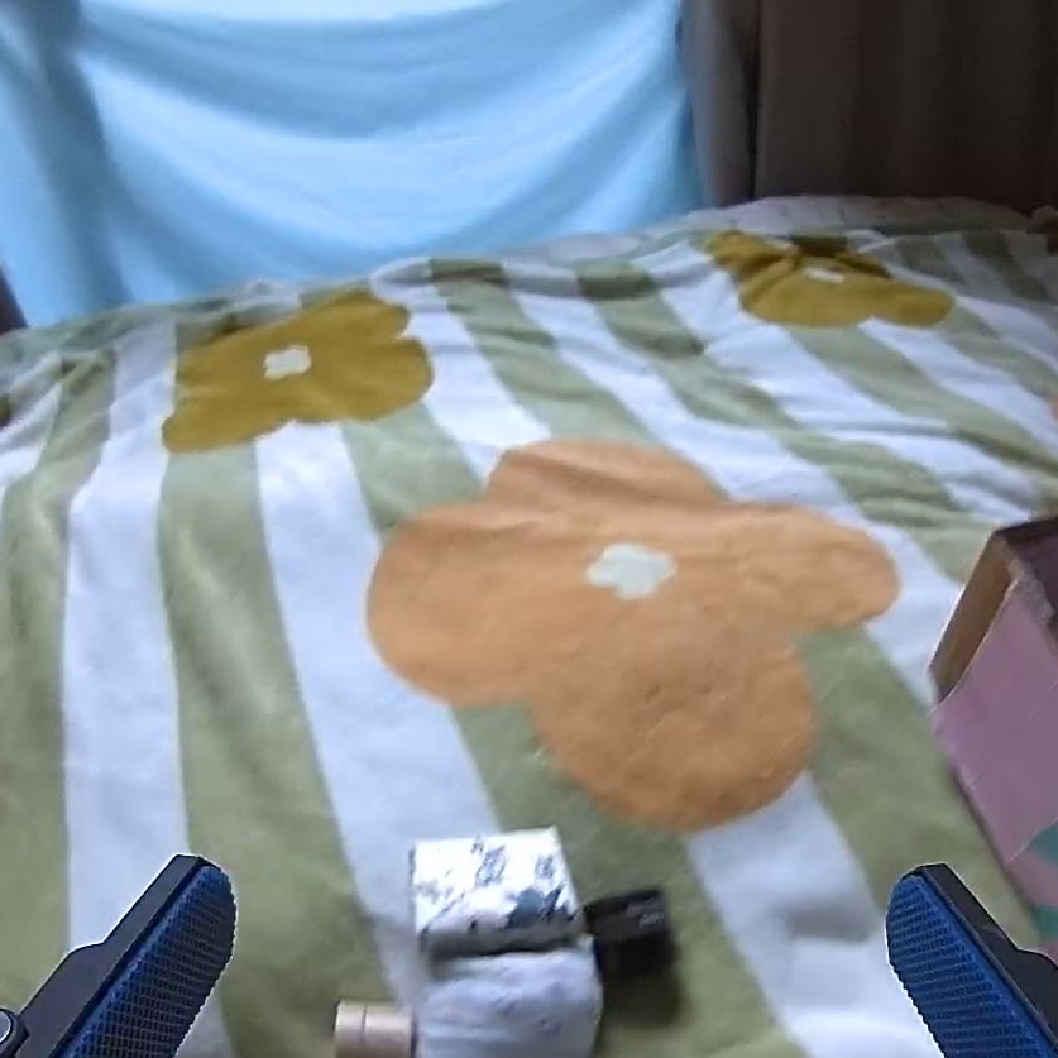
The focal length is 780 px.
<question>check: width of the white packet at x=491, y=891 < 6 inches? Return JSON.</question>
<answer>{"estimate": true}</answer>
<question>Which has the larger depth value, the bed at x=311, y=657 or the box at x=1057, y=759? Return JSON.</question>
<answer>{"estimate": "bed"}</answer>
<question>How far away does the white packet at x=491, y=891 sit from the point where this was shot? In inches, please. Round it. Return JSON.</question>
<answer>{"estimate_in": 11}</answer>
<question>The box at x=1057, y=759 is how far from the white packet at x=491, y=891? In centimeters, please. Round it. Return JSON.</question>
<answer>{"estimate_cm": 22}</answer>
